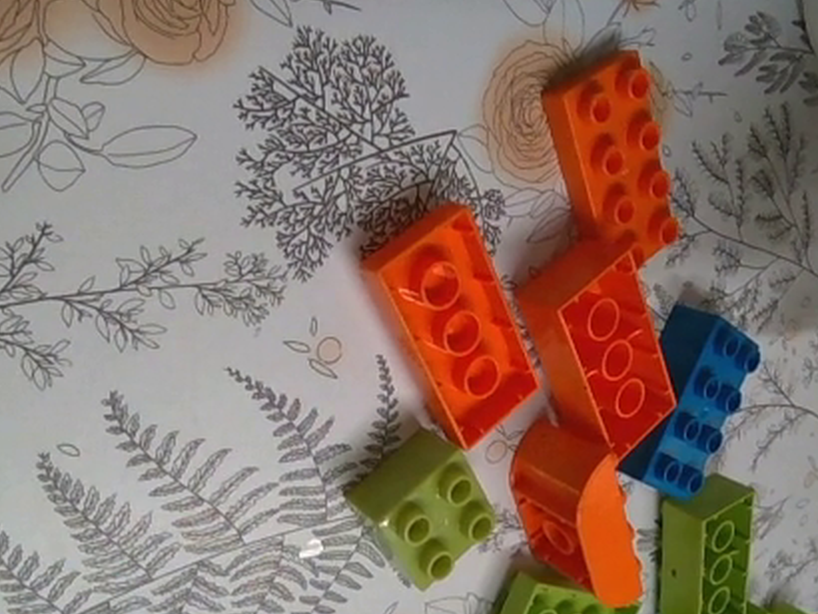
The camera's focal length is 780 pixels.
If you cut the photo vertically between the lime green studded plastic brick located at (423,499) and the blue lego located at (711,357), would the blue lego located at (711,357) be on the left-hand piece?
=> no
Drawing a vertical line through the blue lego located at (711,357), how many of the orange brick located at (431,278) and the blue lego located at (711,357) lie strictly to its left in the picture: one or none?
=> one
